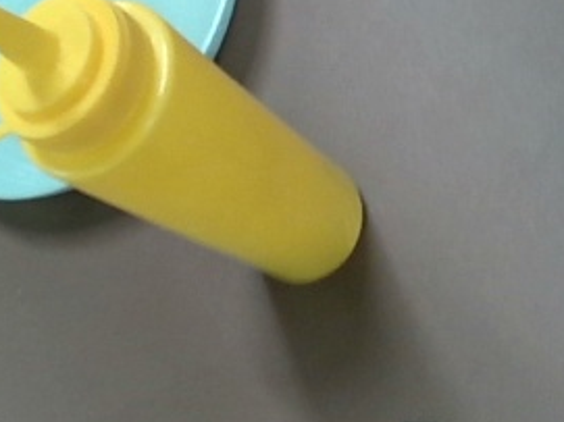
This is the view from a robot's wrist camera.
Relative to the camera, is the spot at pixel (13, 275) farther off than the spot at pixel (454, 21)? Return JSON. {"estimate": true}
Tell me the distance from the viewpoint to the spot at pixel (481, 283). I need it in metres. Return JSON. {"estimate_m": 0.274}
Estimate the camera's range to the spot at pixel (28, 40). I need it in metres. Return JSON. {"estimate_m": 0.167}
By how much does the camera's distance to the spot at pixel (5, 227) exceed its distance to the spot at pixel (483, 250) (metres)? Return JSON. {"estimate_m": 0.101}
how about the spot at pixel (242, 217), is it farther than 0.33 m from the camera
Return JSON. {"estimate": false}
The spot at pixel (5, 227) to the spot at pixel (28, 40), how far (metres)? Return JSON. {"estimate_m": 0.229}
